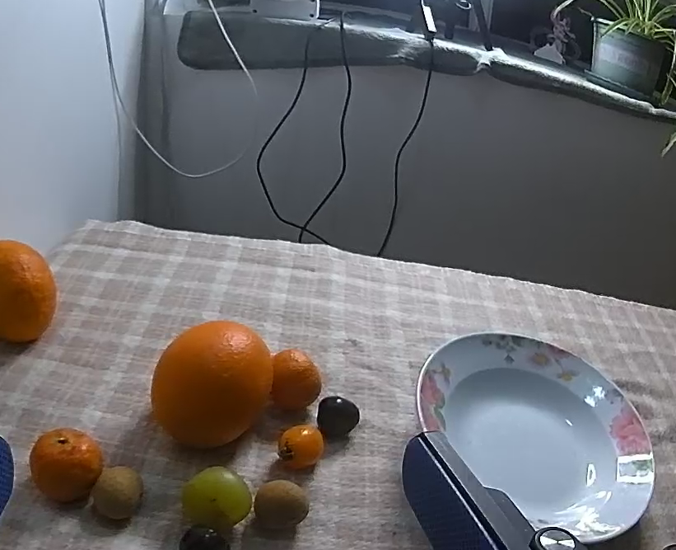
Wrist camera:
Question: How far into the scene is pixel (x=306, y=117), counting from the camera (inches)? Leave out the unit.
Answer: 26.5

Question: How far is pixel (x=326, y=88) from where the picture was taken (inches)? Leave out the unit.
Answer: 25.8

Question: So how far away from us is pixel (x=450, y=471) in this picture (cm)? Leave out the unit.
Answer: 9.3

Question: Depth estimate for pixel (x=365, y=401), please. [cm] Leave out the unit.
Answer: 33.1

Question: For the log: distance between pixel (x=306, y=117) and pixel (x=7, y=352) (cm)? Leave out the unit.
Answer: 50.1

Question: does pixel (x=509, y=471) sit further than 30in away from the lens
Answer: no

